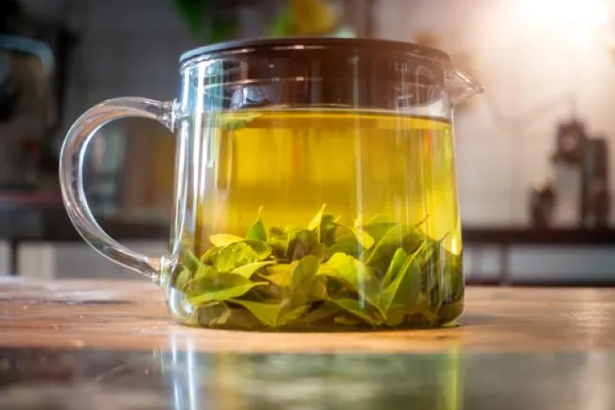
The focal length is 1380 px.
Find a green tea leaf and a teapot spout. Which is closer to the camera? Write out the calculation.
Green tea leaf: pixel (219, 288), depth ≈ 54.0 cm
Teapot spout: pixel (461, 85), depth ≈ 60.5 cm
Depths: 54.0 < 60.5
Answer: green tea leaf
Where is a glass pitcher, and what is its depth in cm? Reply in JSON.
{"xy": [301, 186], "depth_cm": 55.5}
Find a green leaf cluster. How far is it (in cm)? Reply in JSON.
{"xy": [325, 276], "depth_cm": 52.8}
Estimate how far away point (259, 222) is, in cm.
55.5
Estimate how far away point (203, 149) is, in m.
0.578
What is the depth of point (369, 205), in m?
0.550
